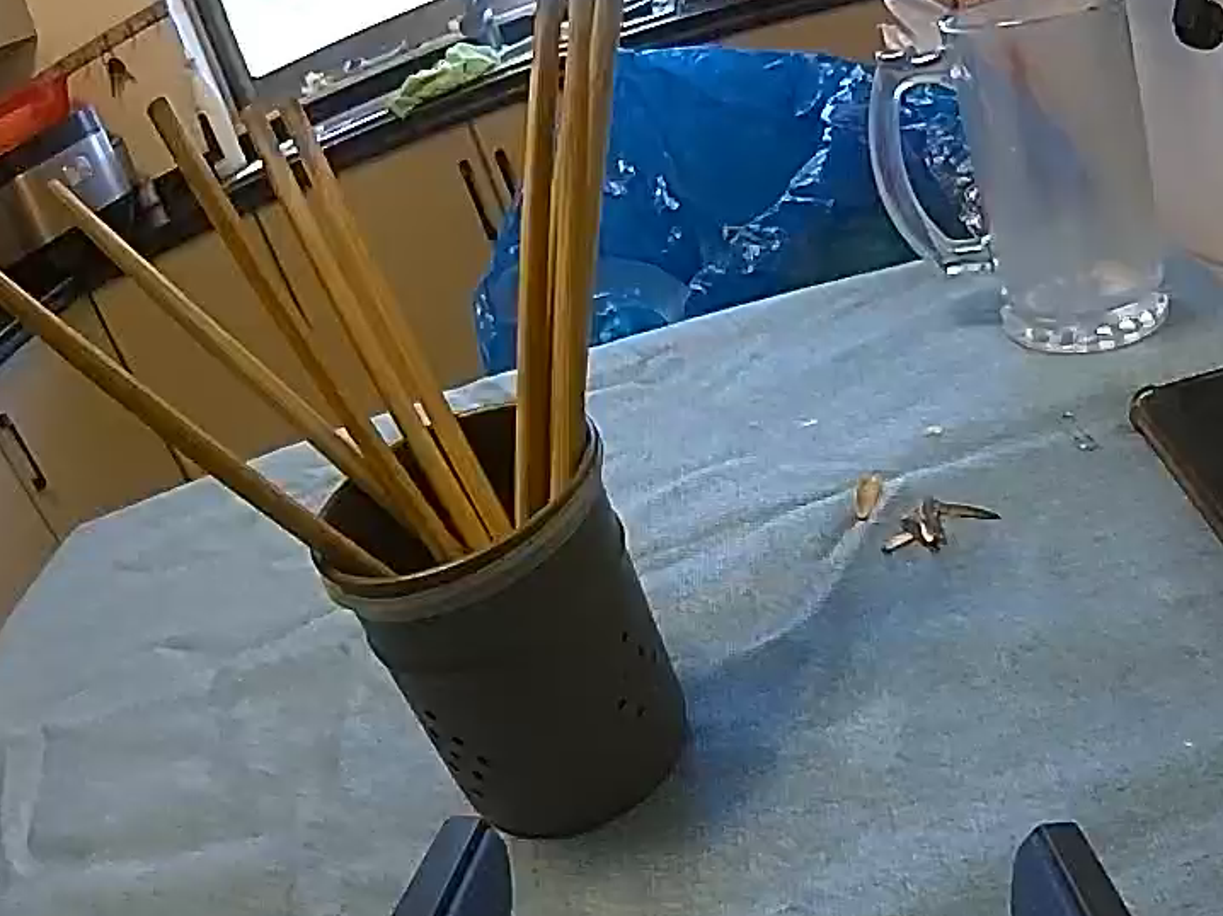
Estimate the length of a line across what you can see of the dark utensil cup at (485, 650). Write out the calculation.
True span ~ 7.1 cm
Endpoints: (395, 680), (646, 598)
Apparent span = sqrt((646 - 395)**2 + (680 - 598)**2) = 264 px
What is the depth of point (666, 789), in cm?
29.9
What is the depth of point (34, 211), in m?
1.295
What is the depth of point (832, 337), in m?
0.512
